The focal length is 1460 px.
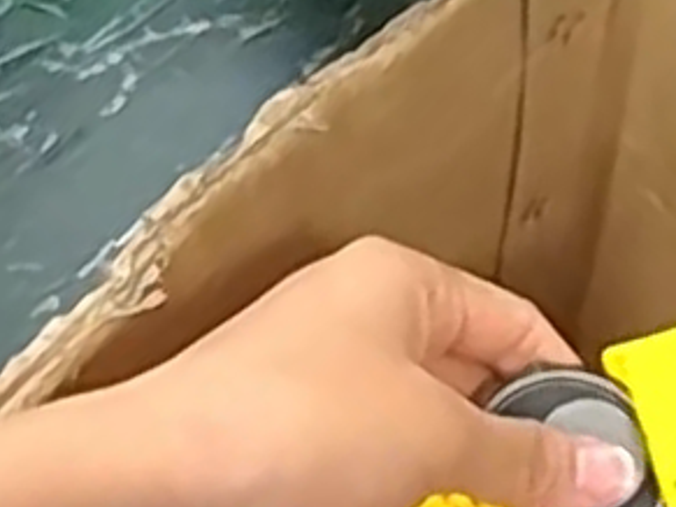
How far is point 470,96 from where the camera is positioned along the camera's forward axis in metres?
0.407

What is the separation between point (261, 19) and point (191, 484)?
0.801ft

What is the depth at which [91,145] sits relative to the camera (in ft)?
1.466

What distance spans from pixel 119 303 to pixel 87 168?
0.120 m

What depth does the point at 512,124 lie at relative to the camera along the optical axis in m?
0.434

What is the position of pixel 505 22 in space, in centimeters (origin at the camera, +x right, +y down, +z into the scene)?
(4.6, -6.3, 39.8)

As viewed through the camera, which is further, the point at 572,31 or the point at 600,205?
the point at 600,205

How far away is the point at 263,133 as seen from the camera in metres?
0.354

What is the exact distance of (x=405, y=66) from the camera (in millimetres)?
379

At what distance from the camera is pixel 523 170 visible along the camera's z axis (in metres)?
0.459

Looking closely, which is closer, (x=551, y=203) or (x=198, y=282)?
(x=198, y=282)

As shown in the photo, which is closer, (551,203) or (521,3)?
(521,3)

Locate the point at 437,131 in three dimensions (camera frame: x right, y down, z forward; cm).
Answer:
(2.8, -3.4, 40.3)

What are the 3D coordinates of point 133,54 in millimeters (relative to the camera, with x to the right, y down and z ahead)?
(-67, -65, 471)

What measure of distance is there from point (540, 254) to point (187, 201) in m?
0.187

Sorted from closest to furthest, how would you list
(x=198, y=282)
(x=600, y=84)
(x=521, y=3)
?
1. (x=198, y=282)
2. (x=521, y=3)
3. (x=600, y=84)

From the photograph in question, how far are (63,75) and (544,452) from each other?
221 mm

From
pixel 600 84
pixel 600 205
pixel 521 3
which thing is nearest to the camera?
pixel 521 3

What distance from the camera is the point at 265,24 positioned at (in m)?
0.480

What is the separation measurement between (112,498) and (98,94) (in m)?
0.220

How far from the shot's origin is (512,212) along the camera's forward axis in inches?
18.52

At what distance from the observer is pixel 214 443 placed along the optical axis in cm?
26.8

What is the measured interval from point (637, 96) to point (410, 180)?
83 mm
